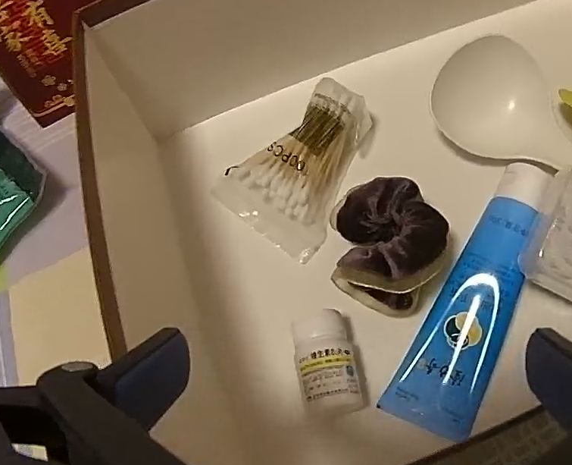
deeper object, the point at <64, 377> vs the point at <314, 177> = point at <314, 177>
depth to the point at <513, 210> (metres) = 0.258
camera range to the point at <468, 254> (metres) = 0.264
